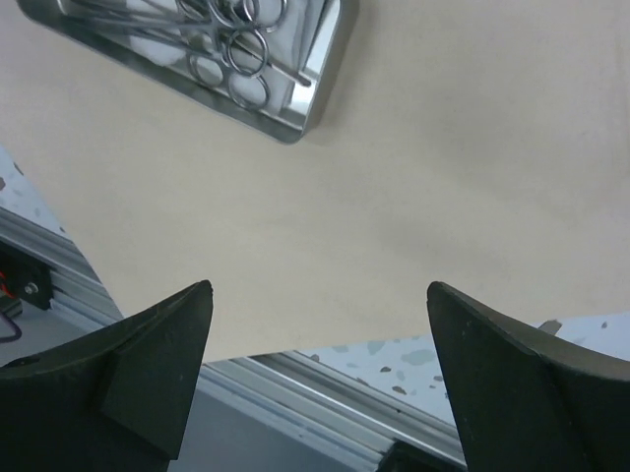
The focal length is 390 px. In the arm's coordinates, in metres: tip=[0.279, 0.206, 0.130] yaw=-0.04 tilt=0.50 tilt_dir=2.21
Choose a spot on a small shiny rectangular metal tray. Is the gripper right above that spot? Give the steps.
Small shiny rectangular metal tray: pixel (300, 113)
Spot straight below the gripper: (381, 187)
Error right in the image ~ -0.053 m
Error up in the image ~ 0.043 m
Image right, in the arm's axes = (cos(yaw), sin(yaw)) = (cos(-0.04), sin(-0.04)) = (0.999, -0.040)
Image up, in the arm's axes = (-sin(yaw), cos(yaw)) = (0.040, 0.999)
Move = error right * image right + error up * image up = -0.053 * (0.999, -0.040) + 0.043 * (0.040, 0.999) = (-0.051, 0.045) m
New position = tip + move = (0.279, 0.206) + (-0.051, 0.045) = (0.228, 0.251) m
Length of the move = sqrt((-0.051)**2 + 0.045**2) = 0.068 m
Lined up (within 0.02 m)? 0.068 >= 0.02, so no
